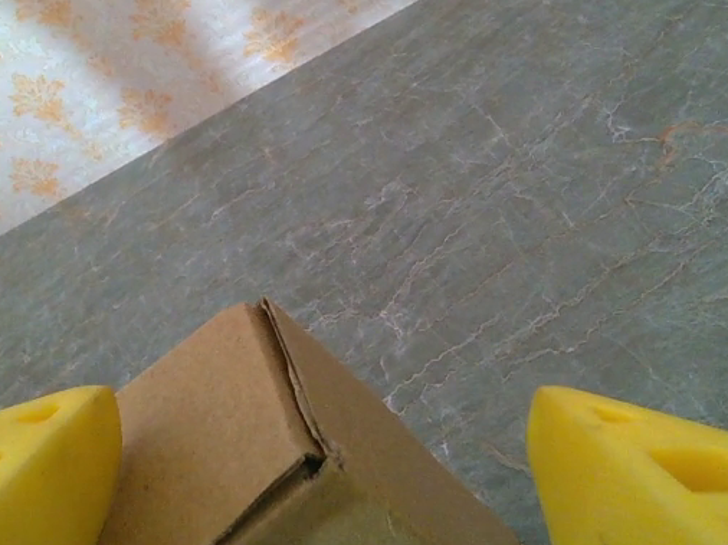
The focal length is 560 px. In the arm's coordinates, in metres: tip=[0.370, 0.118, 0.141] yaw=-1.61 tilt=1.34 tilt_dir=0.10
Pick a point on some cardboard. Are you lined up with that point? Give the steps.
Cardboard: at (258, 447)
Going straight down, the gripper lands at: (326, 413)
Error right in the picture ≈ -0.003 m
Error up in the picture ≈ -0.010 m
Picture right, in the arm's axes = (cos(yaw), sin(yaw)) = (cos(-1.61), sin(-1.61)) = (-0.039, -0.999)
Picture up, in the arm's axes = (-sin(yaw), cos(yaw)) = (0.999, -0.039)
Move = error right * picture right + error up * picture up = -0.003 * (-0.039, -0.999) + (-0.010) * (0.999, -0.039) = (-0.010, 0.003) m
Target = tip + move = (0.370, 0.118) + (-0.010, 0.003) = (0.360, 0.121) m
Distance to move = sqrt((-0.010)^2 + 0.003^2) = 0.010 m
Lined up (within 0.02 m)? 0.010 < 0.02, so yes
